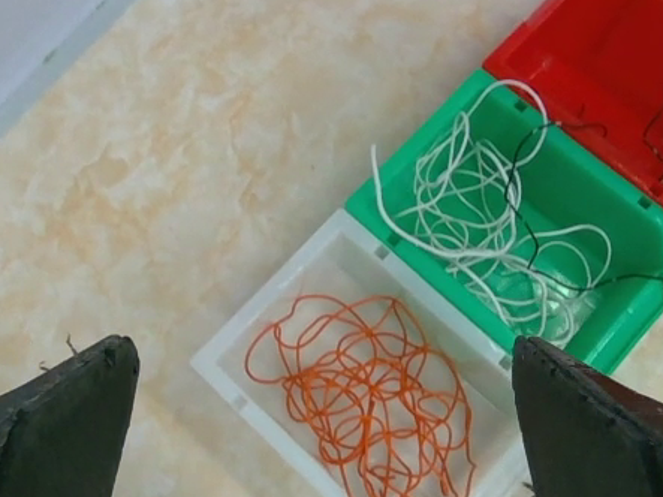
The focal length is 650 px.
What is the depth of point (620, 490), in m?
0.09
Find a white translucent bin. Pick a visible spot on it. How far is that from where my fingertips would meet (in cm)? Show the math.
Where the fingertips would meet: at (321, 355), depth ≈ 14.9 cm
White translucent bin: at (344, 267), depth ≈ 38.0 cm
Forward = object depth − fingertip depth = 38.0 − 14.9 = 23.1 cm
Right of the fingertips ≈ 1.4 cm
Down from the fingertips ≈ -2.2 cm
Distance = √(forward² + right² + down²) = √(23.1² + 1.4² + (-2.2)²) = 23.2 cm
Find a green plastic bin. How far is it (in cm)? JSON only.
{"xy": [578, 192], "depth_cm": 38.6}
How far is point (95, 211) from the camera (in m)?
0.45
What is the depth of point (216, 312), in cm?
43.2
